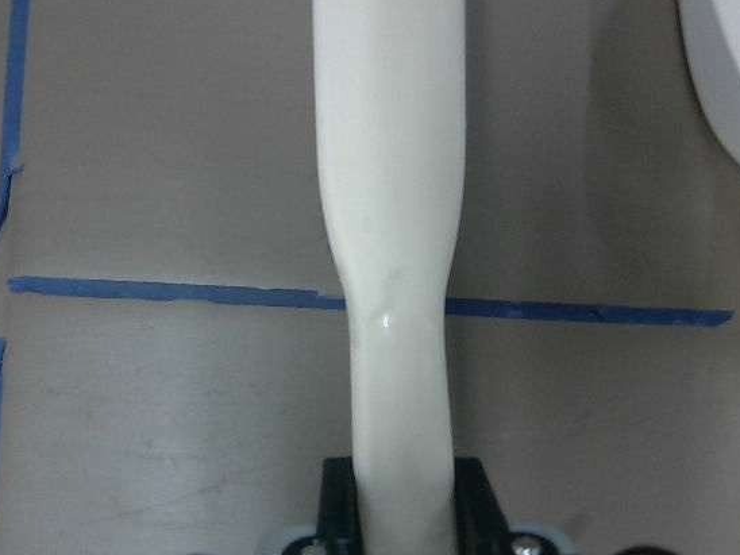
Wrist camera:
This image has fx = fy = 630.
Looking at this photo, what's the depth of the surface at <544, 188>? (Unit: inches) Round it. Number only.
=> 15
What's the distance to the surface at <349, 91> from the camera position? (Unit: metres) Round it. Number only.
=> 0.16
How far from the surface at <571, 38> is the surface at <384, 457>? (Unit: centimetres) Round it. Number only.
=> 32
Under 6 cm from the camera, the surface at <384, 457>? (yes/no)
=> no
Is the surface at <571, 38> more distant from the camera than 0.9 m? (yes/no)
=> no
